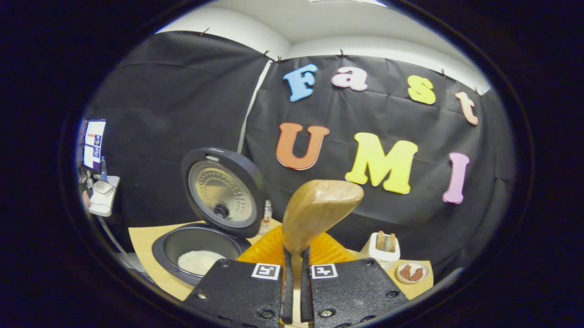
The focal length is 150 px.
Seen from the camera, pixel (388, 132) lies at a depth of 65.4 centimetres.
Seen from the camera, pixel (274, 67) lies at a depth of 100.7 centimetres.
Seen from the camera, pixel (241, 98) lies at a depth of 94.0 centimetres.
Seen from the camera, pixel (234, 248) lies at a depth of 28.9 centimetres.
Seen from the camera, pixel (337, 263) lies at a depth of 6.5 centimetres.
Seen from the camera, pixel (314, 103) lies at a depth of 85.9 centimetres.
